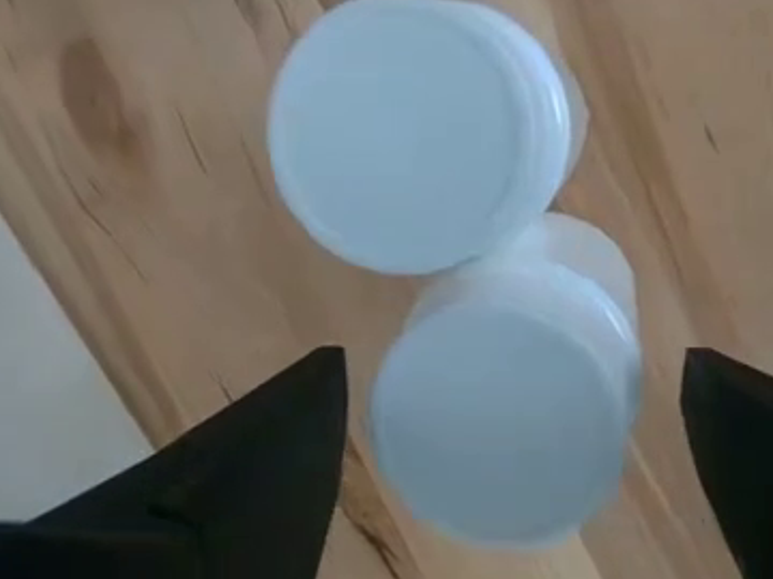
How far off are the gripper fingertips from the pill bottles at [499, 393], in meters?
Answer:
0.019
